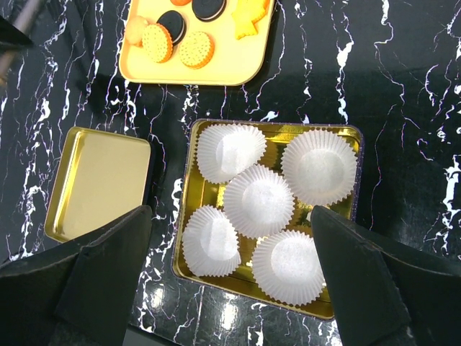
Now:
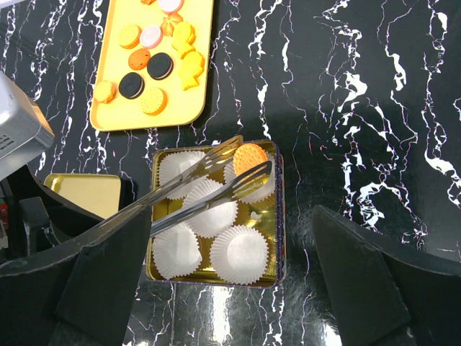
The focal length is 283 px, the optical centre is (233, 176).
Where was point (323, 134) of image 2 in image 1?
[426, 123]
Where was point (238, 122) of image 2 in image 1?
[305, 91]
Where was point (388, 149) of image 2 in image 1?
out of view
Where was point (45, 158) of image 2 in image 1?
[69, 106]
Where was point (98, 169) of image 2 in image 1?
[126, 128]
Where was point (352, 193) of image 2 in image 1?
[454, 211]
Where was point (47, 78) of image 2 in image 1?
[73, 7]
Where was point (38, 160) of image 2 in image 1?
[61, 107]
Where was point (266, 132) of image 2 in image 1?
[341, 110]
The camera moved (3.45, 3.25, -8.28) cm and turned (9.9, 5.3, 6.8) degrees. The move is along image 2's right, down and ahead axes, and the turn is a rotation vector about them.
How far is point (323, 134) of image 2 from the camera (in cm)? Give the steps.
Same point in image 1: (426, 123)
Lens distortion: small
Corrected for the turn = (426, 123) rotated by (-9.9, -5.3, -6.8) degrees = (382, 155)
Disparity in x = 382 - 323 = 59 px
Pixels from centre = 382 - 233 = 149 px
Depth = (focal length · move right - pixels from centre · move ahead) / disparity = (283 · 3.45 - 149 · (-8.28)) / 59 = (976.35 - (-1233.72)) / 59 = 2210.07 / 59 = 37.5 cm
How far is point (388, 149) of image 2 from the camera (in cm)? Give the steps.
Same point in image 1: out of view, so can't triangulate
Estimated depth ≈ 34.0 cm
